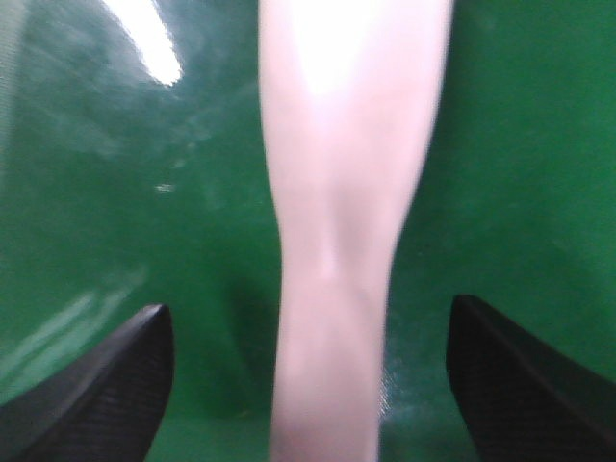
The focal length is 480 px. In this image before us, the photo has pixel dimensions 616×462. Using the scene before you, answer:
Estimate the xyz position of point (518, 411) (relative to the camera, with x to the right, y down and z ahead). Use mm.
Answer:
(38, 36, 87)

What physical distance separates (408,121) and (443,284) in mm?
80

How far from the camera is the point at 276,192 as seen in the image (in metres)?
0.123

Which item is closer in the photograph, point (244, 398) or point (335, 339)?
point (335, 339)

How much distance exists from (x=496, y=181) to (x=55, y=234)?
0.513 feet

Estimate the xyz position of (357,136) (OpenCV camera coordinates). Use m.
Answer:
(0.012, -0.018, 0.112)

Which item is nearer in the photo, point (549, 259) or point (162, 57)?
point (162, 57)

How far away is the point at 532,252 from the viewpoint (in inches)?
6.81

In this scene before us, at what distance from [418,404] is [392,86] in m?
0.132

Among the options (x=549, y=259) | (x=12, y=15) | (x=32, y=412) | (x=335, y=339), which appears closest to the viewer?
(x=32, y=412)

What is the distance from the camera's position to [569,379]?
0.265 feet

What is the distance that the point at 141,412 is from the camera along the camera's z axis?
103mm

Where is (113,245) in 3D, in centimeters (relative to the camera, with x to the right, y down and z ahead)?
(-7.1, 1.2, 17.3)

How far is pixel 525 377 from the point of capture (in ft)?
0.278

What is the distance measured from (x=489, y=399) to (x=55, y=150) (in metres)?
0.151

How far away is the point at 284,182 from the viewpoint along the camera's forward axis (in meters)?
0.121

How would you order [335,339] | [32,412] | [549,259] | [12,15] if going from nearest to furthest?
[32,412] → [335,339] → [12,15] → [549,259]

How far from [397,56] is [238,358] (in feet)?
0.409

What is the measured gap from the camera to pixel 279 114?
116 millimetres

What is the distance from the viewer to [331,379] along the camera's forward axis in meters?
0.115

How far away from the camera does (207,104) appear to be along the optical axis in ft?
0.521

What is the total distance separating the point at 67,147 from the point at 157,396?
9.4 centimetres
